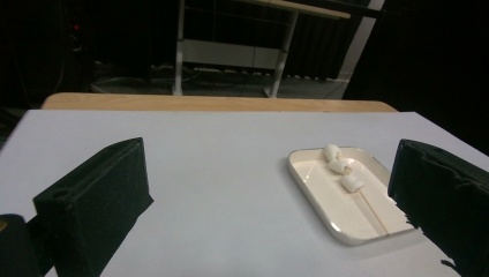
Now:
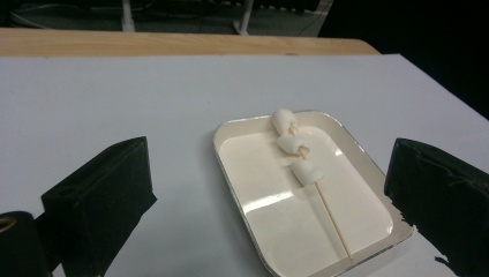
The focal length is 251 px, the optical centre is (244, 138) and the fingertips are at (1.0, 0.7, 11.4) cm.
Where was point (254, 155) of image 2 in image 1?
[314, 173]
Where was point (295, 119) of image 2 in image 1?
[340, 150]
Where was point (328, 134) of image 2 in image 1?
[362, 163]
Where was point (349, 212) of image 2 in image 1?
[384, 210]
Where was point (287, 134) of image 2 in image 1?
[335, 160]
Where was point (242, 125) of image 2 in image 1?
[305, 153]
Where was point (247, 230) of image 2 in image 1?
[319, 215]
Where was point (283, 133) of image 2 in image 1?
[332, 159]
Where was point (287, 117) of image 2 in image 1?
[334, 149]
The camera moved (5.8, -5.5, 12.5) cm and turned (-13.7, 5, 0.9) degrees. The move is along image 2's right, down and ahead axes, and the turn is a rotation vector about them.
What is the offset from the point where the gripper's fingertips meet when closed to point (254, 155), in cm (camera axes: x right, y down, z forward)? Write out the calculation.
Same point in image 1: (314, 173)
Lens distortion: small
With the camera's turn undone = (314, 173) rotated by (13.7, -5, -0.9) degrees = (291, 112)
Disparity in y = 112 - 155 = -43 px
Pixels from centre = 112 - 138 = -26 px
Depth = (focal length * move down - pixels from centre * move ahead) / disparity = (251 * (-5.5) - (-26) * 12.5) / (-43) = (-1380.5 - (-325)) / (-43) = -1055.5 / (-43) = 24.5 cm
Right of the camera = (x - centre x) * depth / focal length = (254 - 244) * 24.5 / 251 = 1.0 cm
Down from the camera = (y - centre y) * depth / focal length = (155 - 138) * 24.5 / 251 = 1.7 cm
Offset = (right, down, depth) - fingertips = (1.0, 1.7, 24.5) - (1.0, 0.7, 11.4) = (0.0, 1.0, 13.1) cm
Between the fingers? no
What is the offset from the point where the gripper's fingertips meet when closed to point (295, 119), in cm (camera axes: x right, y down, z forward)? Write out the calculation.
Same point in image 1: (340, 150)
Lens distortion: small
With the camera's turn undone = (340, 150) rotated by (13.7, -5, -0.9) degrees = (317, 89)
Disparity in y = 89 - 119 = -30 px
Pixels from centre = 89 - 138 = -49 px
Depth = (focal length * move down - pixels from centre * move ahead) / disparity = (251 * (-5.5) - (-49) * 12.5) / (-30) = (-1380.5 - (-612.5)) / (-30) = -768 / (-30) = 25.6 cm
Right of the camera = (x - centre x) * depth / focal length = (295 - 244) * 25.6 / 251 = 5.2 cm
Down from the camera = (y - centre y) * depth / focal length = (119 - 138) * 25.6 / 251 = -1.9 cm
Offset = (right, down, depth) - fingertips = (5.2, -1.9, 25.6) - (1.0, 0.7, 11.4) = (4.2, -2.6, 14.2) cm
Between the fingers? no
